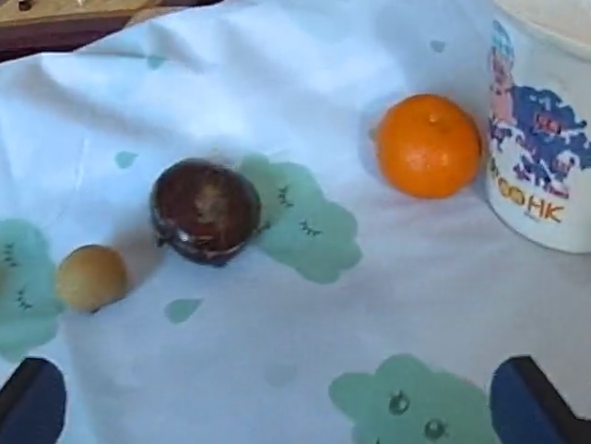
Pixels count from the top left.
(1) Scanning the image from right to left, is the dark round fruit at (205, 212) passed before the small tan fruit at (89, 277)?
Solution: yes
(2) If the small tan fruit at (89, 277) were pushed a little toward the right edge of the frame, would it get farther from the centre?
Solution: no
